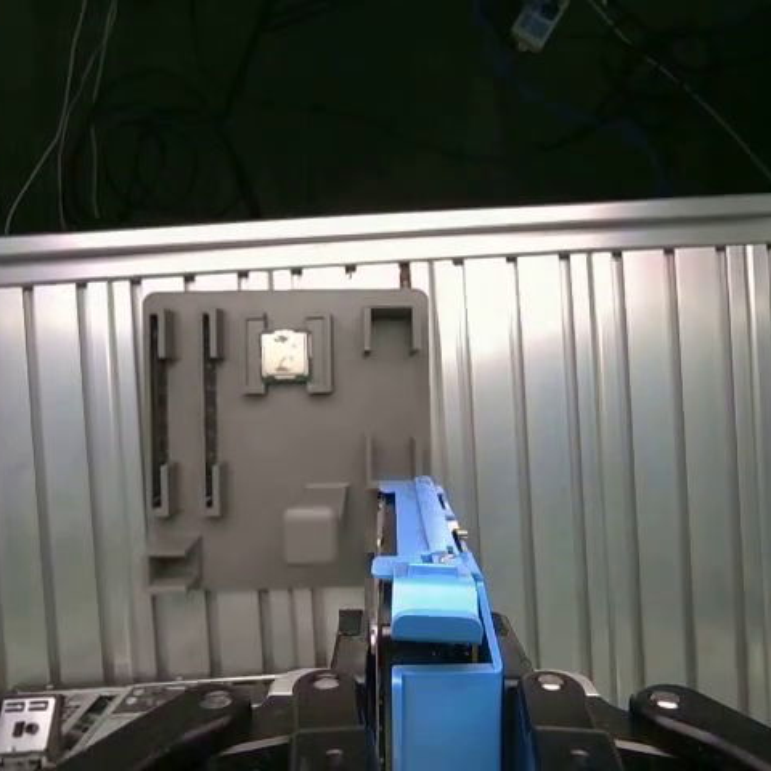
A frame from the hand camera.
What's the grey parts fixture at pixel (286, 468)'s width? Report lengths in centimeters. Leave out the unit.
20

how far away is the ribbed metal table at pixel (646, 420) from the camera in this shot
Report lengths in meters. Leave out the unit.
0.48

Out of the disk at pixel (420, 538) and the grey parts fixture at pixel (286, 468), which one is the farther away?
grey parts fixture

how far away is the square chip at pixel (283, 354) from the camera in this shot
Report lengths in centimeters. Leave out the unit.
45

